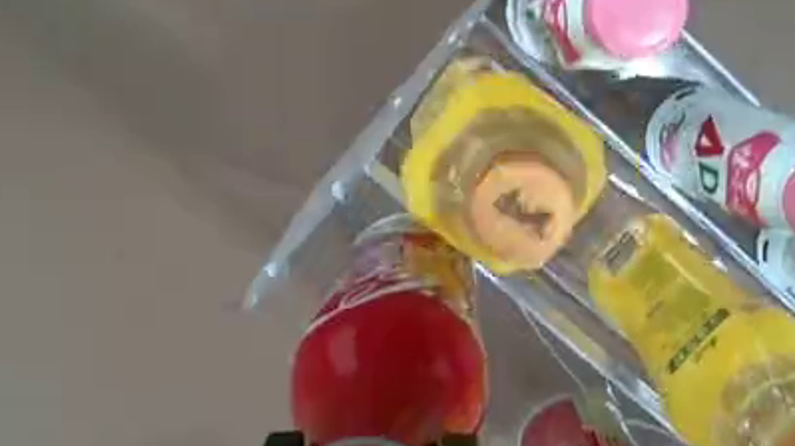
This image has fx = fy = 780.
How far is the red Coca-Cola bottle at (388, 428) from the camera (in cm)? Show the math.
Actual span ≈ 3.9 cm
Edge pixels: (297, 425), (472, 431)
Span in the image = √((472 − 297)² + (431 − 425)²) = 175 px
Depth = focal length × actual span ÷ span in the image = 780 × 3.9 ÷ 175 = 17.4 cm
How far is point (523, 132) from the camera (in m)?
0.242
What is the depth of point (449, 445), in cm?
14.1
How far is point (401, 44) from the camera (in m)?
0.501
